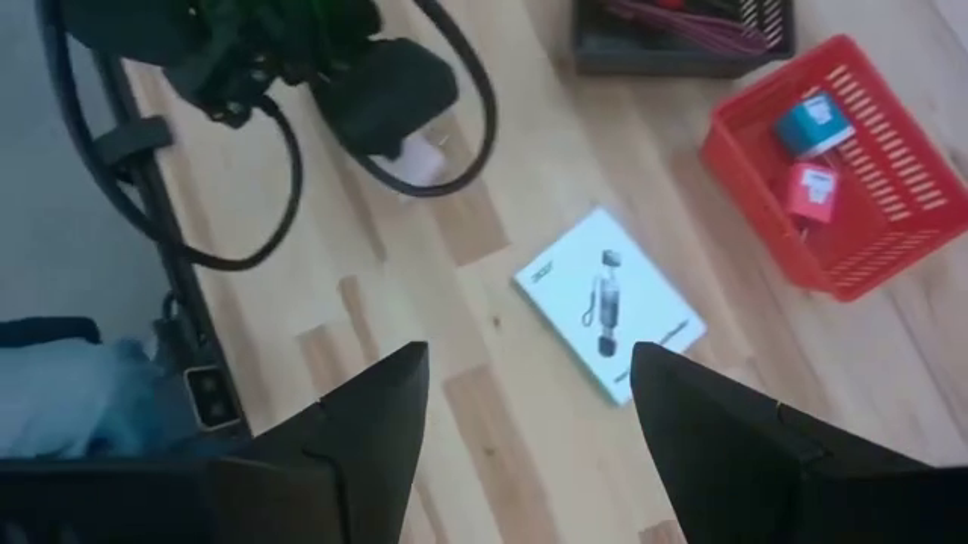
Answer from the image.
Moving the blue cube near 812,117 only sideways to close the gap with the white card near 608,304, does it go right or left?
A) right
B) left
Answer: B
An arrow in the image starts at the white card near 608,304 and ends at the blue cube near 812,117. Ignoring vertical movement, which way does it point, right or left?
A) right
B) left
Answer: A
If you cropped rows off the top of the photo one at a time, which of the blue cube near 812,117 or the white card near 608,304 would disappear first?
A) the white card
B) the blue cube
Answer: B
